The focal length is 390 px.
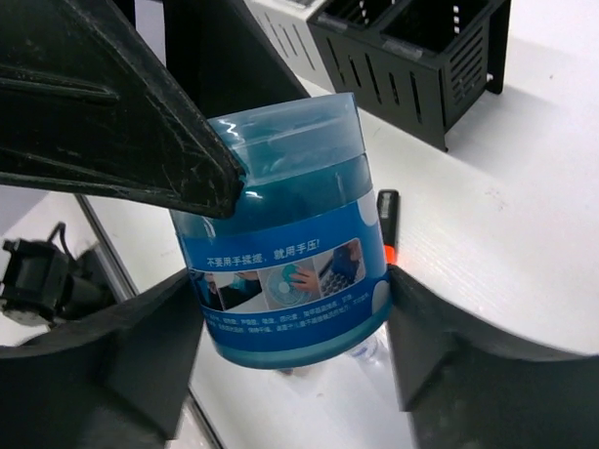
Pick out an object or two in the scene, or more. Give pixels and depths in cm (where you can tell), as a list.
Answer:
- black containers (418,46)
- blue jar (281,236): 9.6 cm

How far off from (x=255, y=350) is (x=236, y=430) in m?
0.34

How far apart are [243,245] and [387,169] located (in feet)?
1.29

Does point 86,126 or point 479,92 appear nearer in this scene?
point 86,126

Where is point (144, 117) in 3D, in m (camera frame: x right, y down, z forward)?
(-0.035, -0.024, 0.087)

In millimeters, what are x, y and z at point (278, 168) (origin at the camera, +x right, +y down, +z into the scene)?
(-5, -14, 95)

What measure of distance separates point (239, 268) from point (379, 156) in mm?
408

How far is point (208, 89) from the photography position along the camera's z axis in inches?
6.22

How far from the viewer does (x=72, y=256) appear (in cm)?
58.7

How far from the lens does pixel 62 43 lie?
0.09 meters

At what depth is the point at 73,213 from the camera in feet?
2.15

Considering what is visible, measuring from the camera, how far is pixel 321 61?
505 mm

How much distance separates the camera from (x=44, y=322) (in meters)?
0.45

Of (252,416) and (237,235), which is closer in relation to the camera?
(237,235)

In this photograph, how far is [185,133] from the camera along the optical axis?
86 millimetres

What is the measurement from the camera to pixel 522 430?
0.095ft

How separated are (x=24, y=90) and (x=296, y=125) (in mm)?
64

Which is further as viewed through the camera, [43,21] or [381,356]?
[43,21]
